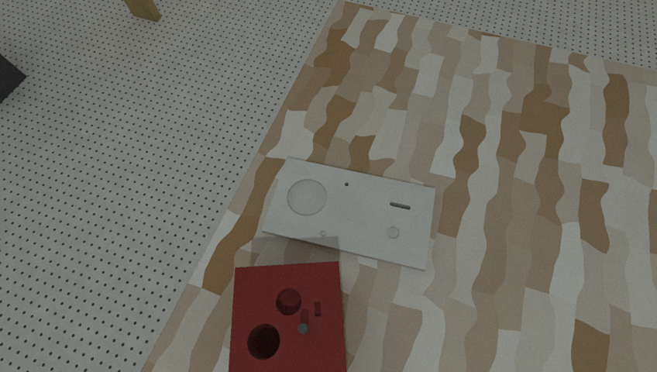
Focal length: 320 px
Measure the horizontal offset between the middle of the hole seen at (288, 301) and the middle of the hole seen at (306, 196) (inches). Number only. 5
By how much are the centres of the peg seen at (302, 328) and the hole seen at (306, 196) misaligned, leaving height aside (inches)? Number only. 6
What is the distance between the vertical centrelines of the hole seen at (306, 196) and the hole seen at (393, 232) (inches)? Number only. 5
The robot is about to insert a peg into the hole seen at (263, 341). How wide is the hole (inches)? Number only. 1
